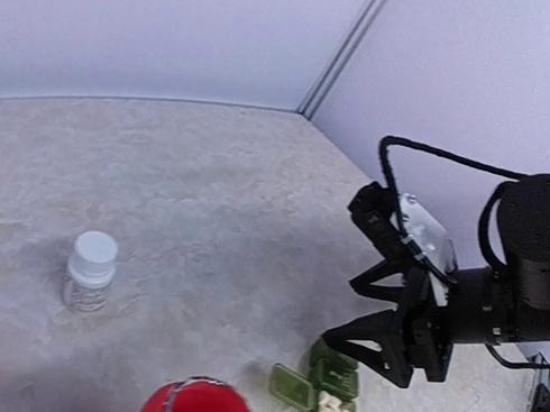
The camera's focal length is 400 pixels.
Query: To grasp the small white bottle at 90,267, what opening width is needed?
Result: about 3.2 centimeters
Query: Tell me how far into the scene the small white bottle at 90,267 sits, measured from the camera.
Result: about 24.4 centimeters
